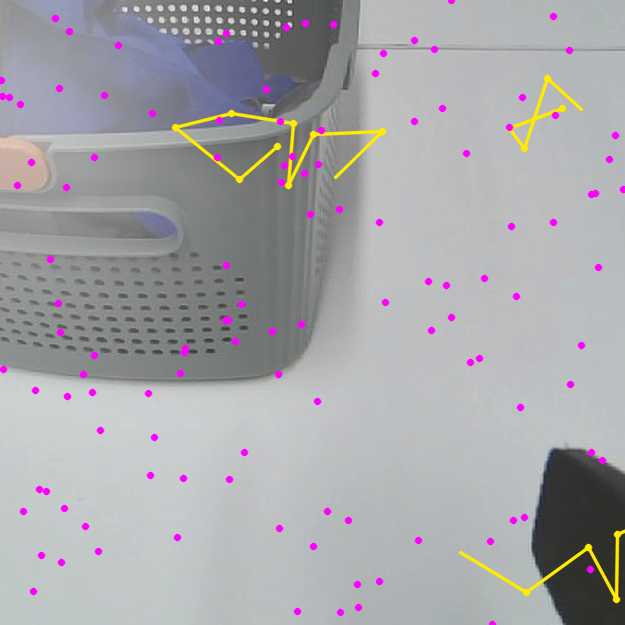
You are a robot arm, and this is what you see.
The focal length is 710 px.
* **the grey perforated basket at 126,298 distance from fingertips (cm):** 27
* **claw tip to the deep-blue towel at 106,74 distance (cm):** 40
